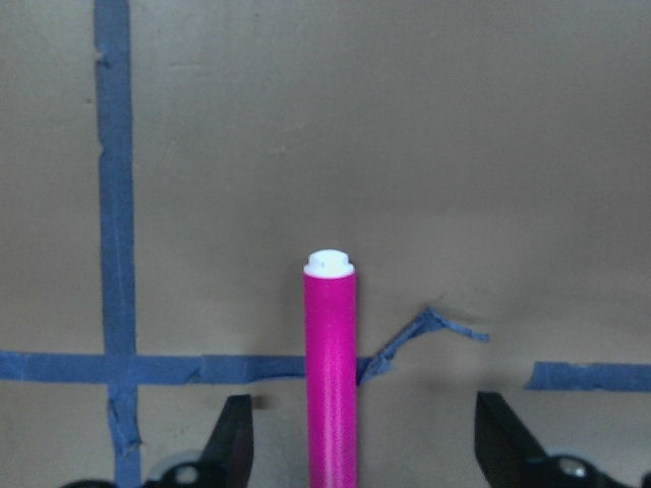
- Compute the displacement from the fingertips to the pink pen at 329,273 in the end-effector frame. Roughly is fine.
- The hand-frame displacement from the fingertips to the pink pen at 329,273 is 1 centimeter to the left, 5 centimeters up and 1 centimeter back.
